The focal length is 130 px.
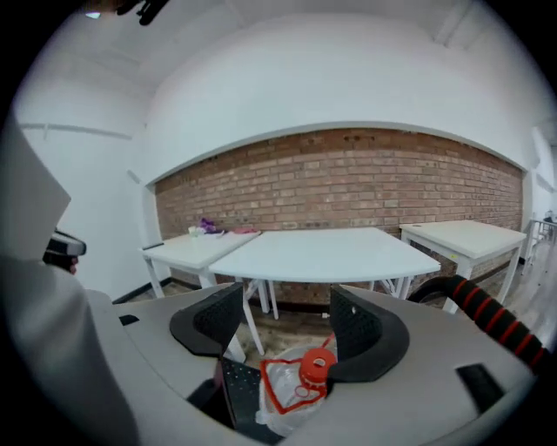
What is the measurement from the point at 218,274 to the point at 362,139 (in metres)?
1.716

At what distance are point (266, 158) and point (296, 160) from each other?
225 millimetres

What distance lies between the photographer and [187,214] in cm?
122.2

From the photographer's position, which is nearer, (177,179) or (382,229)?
(382,229)

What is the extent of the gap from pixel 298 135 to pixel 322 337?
4.824ft

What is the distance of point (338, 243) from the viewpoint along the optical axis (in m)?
0.593

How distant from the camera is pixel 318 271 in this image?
0.373 metres

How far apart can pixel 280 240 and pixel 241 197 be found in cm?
53.4

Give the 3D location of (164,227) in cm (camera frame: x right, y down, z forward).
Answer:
(-161.2, 7.3, 139.5)

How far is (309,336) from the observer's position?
78.0 cm

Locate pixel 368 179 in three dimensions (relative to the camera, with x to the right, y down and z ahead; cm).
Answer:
(55.7, -28.9, 76.9)

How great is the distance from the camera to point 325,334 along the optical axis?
782mm

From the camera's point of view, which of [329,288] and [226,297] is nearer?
[226,297]

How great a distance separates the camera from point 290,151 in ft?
2.855

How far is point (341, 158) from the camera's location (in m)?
0.794

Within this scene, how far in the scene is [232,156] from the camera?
0.987 meters

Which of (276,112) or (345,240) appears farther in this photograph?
(276,112)
